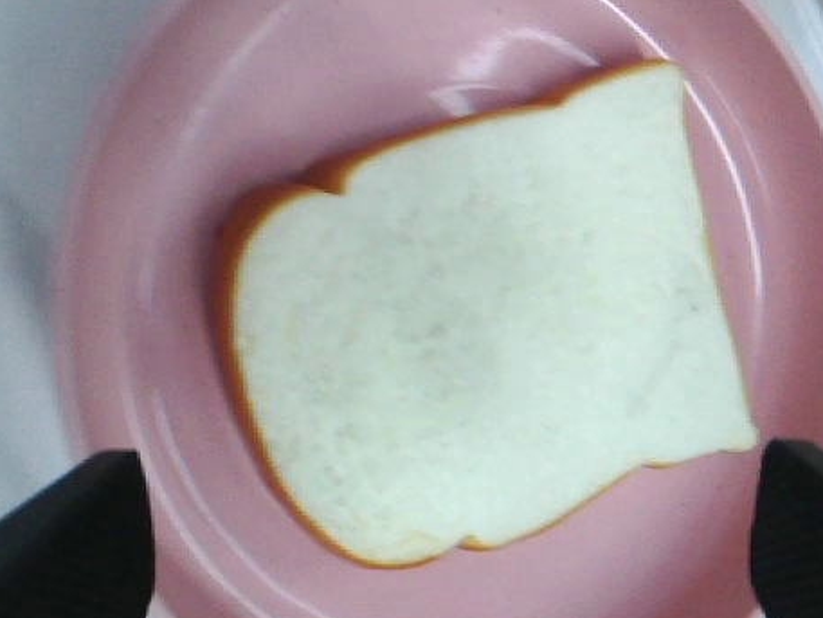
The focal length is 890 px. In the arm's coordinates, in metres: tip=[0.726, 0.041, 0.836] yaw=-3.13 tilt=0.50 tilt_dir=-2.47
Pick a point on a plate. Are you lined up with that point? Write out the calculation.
Plate: at (379, 11)
Spot straight below the gripper: (297, 395)
Gap right in the image ≈ 0.024 m
Gap up in the image ≈ 0.089 m
Image right, in the arm's axes = (cos(yaw), sin(yaw)) = (cos(-3.13), sin(-3.13)) = (-1.000, -0.012)
Image up, in the arm's axes = (-sin(yaw), cos(yaw)) = (0.012, -1.000)
Move = gap right × image right + gap up × image up = 0.024 × (-1.000, -0.012) + 0.089 × (0.012, -1.000) = (-0.023, -0.089) m
Target = tip + move = (0.726, 0.041) + (-0.023, -0.089) = (0.703, -0.048) m
Length of the move = √((-0.023)² + (-0.089)²) = 0.092 m
Lined up (within 0.02 m)? 0.092 ≥ 0.02, so no
